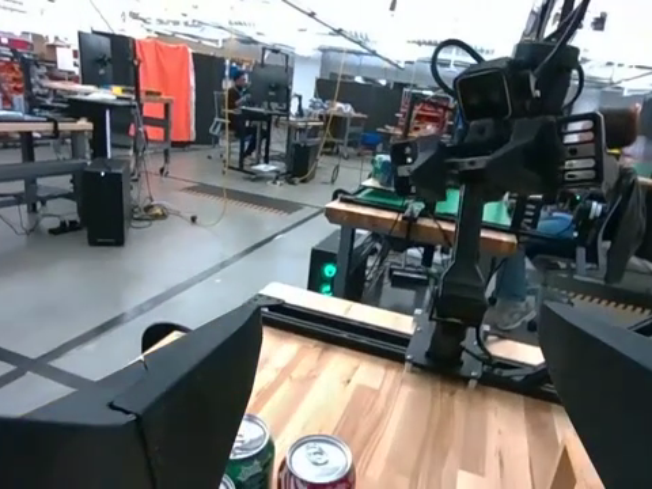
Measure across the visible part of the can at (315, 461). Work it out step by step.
Actual size ~ 5.9 cm
Edge pixels: (281, 461), (352, 461)
Apparent size = 352 - 281 = 71 px
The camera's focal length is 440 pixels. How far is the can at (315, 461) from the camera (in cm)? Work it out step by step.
Depth = focal length * actual size / apparent size = 440 * 5.9 / 71 = 36.6 cm
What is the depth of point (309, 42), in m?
5.34
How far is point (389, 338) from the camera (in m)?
0.81
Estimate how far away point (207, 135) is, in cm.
603.7
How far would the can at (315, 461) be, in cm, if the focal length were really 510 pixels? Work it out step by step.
Depth = focal length * actual size / apparent size = 510 * 5.9 / 71 = 42.4 cm
